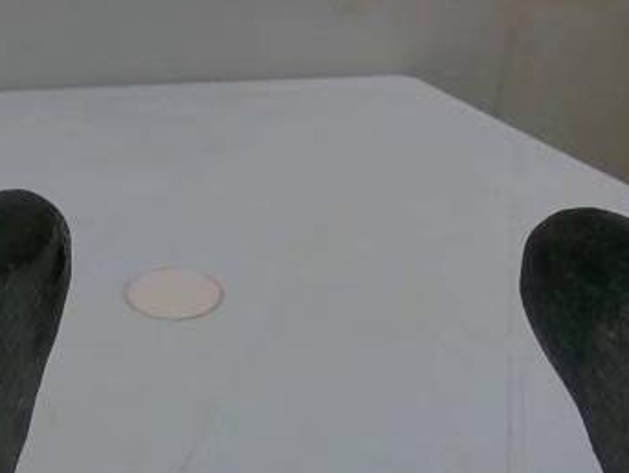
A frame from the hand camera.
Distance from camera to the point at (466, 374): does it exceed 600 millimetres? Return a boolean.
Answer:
false
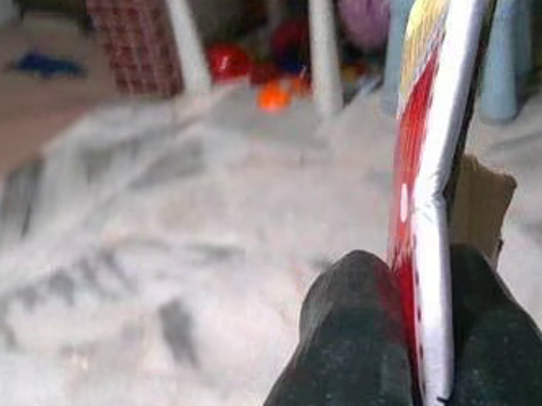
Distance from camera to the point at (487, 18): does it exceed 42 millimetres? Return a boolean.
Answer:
true
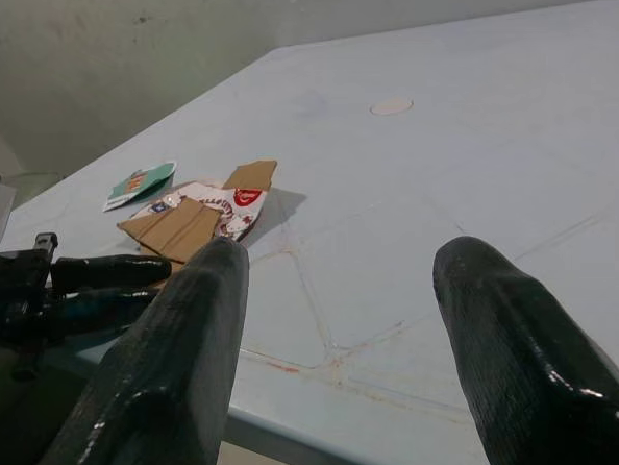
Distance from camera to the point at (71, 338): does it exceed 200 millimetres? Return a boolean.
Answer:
true
